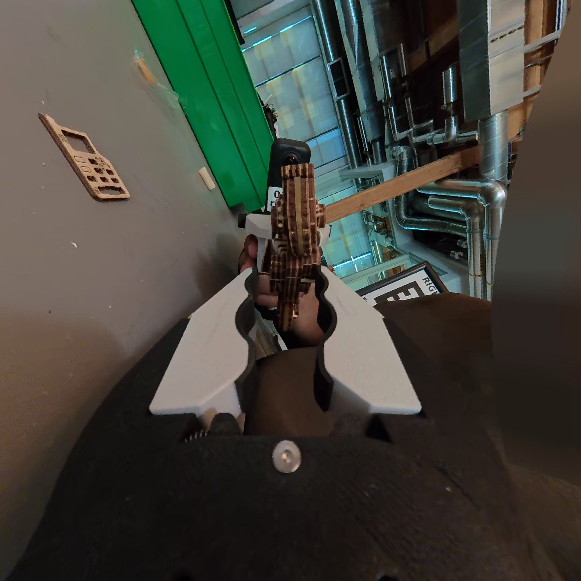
**Question:** How far off is point [561, 517] from whoever took this picture, in cm?
**Answer:** 14.9

**Question:** How far off is point [392, 78] from whoever took this picture, in cm?
**Answer:** 363.1

**Question:** How far off is point [36, 509] from whoever took this picture, in cm?
**Answer:** 6.4

**Question:** How far off is point [106, 251] from whoever took this picture, in cm?
**Answer:** 11.7

**Question:** How far off is point [229, 100] from whoever took this picture, in cm?
**Answer:** 32.6

**Question:** How far off is point [261, 254] from whoever took this picture, in cm?
**Answer:** 19.7

**Question:** What's the distance to point [380, 130] from the camera position, in cm?
**Answer:** 433.4

**Question:** I need the actual distance from point [261, 254] to point [392, 78], not the on-screen one. Answer in cm.
**Answer:** 489.7

